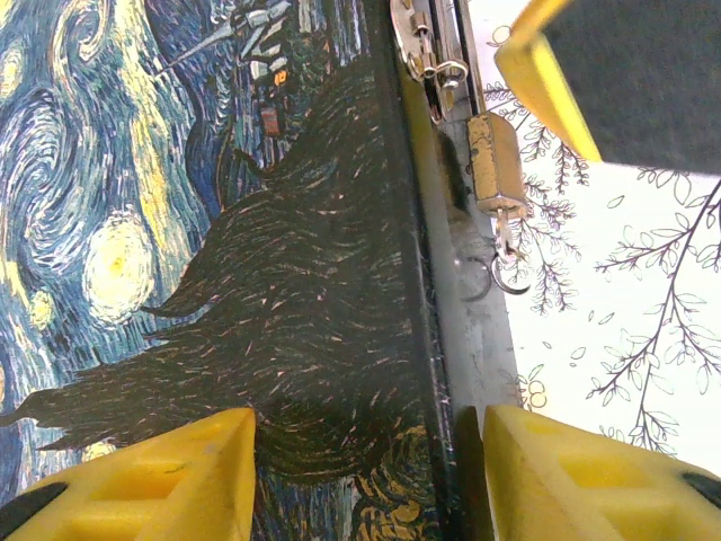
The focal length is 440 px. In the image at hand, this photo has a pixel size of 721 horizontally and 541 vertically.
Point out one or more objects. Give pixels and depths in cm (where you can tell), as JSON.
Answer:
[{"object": "padlock", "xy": [496, 163]}, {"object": "silver latch", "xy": [424, 53], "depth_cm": 9.6}, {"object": "key", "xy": [501, 259]}]

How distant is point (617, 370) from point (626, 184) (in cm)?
5.9

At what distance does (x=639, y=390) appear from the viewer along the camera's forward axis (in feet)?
0.435

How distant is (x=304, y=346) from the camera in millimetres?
93

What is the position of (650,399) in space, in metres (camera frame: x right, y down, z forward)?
(0.086, 0.039, 0.131)

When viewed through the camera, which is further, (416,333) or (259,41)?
(259,41)

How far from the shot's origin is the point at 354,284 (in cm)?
8.8

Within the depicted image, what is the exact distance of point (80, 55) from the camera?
13.8 centimetres

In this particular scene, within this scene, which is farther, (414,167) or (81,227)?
(81,227)

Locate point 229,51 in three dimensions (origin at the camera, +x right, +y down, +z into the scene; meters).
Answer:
(-0.033, -0.054, 0.107)

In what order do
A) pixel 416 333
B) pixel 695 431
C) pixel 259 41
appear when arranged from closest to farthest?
pixel 416 333 → pixel 259 41 → pixel 695 431

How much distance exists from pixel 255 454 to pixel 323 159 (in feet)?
0.211

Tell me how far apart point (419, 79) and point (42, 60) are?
5.38 inches

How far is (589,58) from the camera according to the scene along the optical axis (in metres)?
0.084

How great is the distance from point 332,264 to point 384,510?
0.158 ft

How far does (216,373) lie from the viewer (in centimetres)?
10.4

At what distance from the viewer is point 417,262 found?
8.3 cm

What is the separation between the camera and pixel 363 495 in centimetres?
8.4
